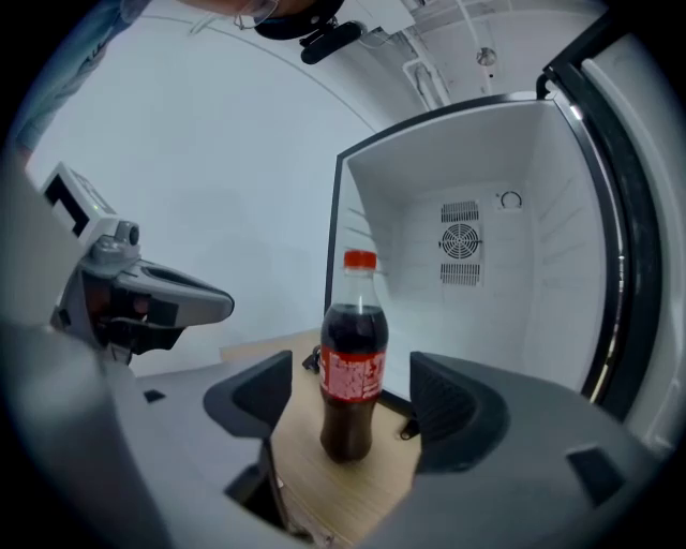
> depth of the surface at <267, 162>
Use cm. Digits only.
54.9
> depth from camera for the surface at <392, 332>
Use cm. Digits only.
43.1
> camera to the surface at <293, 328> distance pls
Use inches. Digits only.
26.7
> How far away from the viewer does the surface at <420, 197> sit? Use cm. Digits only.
38.8
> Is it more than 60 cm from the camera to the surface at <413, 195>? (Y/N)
N
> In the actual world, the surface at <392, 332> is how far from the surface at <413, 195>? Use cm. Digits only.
38.4
